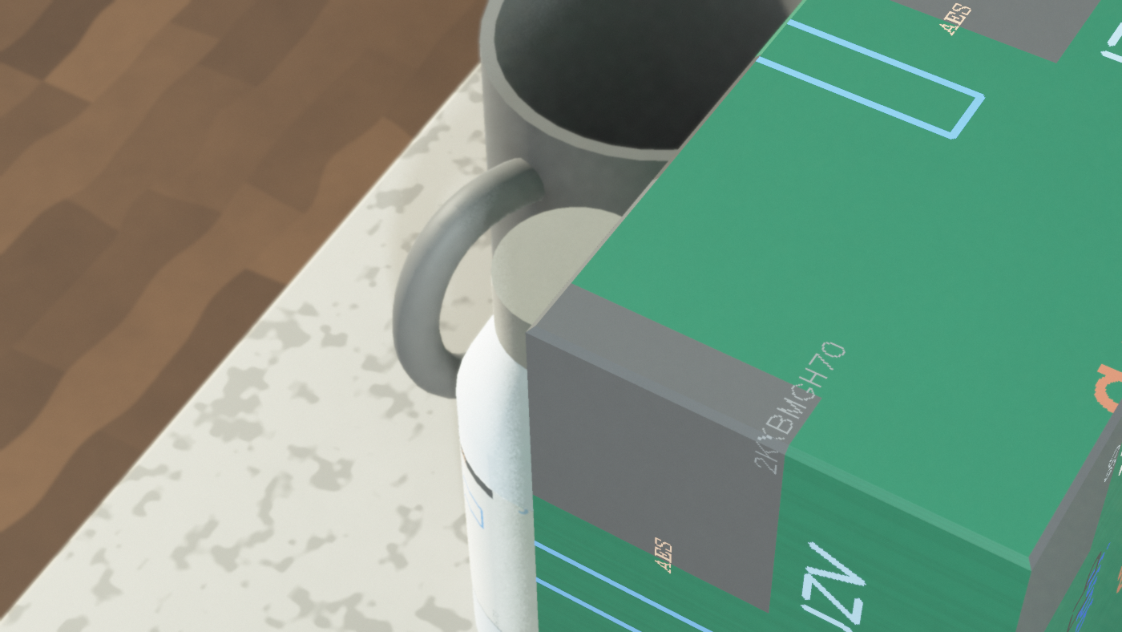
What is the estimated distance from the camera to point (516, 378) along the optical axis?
38.6 cm

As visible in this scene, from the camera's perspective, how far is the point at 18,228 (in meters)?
1.803

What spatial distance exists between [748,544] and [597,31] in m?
0.268

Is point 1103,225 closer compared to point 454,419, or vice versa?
point 1103,225

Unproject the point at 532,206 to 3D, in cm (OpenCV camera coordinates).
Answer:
(-0.6, -2.3, 44.9)

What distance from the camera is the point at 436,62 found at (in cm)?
192.9

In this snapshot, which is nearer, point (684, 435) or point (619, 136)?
point (684, 435)

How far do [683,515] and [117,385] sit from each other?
4.906 feet

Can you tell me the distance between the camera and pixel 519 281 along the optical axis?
37.9cm

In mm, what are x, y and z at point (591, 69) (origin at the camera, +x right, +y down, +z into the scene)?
(7, -57, 497)

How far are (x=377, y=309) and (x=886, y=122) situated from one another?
0.912 ft

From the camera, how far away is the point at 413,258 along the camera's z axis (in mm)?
434

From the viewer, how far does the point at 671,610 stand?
0.837 ft

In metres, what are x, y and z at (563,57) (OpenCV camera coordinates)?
(0.001, -0.058, 0.489)

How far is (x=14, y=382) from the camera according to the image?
1.694 meters

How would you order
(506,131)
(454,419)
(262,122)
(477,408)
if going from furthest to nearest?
(262,122)
(454,419)
(506,131)
(477,408)

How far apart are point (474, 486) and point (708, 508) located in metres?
0.178

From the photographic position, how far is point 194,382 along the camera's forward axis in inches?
66.57

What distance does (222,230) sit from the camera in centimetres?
179.8

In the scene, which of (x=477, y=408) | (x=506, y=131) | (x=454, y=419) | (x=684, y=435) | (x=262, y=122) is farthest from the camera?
(x=262, y=122)

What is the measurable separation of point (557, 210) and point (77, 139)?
1.545m

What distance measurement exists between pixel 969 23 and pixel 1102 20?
16 millimetres
